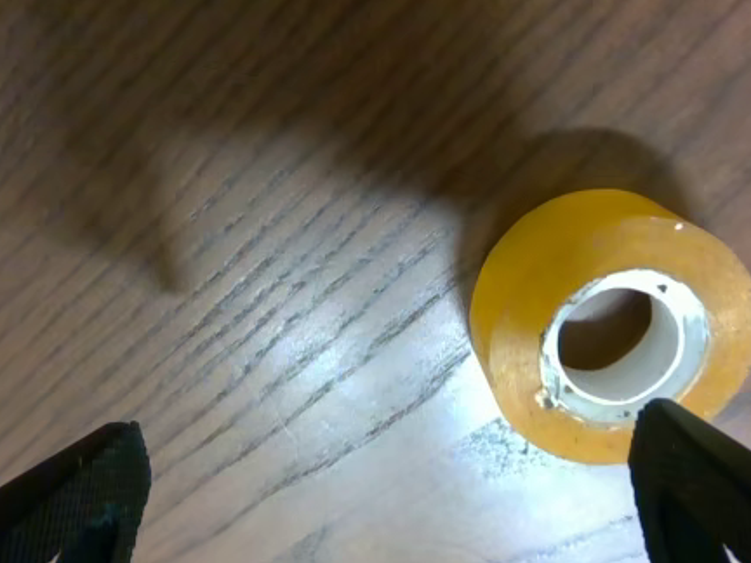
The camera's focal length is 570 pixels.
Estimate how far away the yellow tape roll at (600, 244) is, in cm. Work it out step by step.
True size: about 5.1 cm
Edge pixels: (489, 381), (733, 256)
Size in pixels = sqrt((733 - 489)^2 + (381 - 256)^2) = 274 px
Distance = focal length * true size / size in pixels = 570 * 5.1 / 274 = 10.6 cm
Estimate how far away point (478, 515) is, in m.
0.150
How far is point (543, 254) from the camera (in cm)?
10.5
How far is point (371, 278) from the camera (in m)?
0.122
